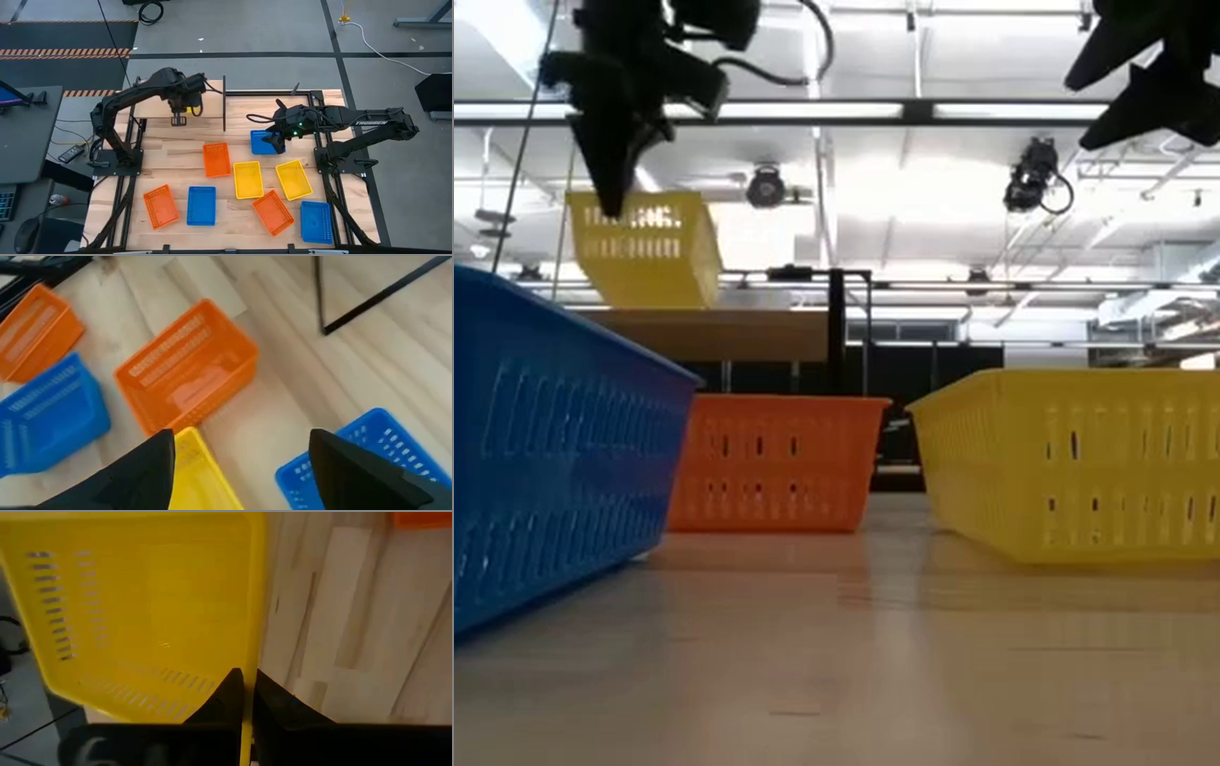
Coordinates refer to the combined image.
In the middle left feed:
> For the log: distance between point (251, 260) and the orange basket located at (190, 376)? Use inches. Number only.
7.9
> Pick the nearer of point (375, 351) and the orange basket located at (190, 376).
point (375, 351)
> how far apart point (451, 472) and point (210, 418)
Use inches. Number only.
9.7
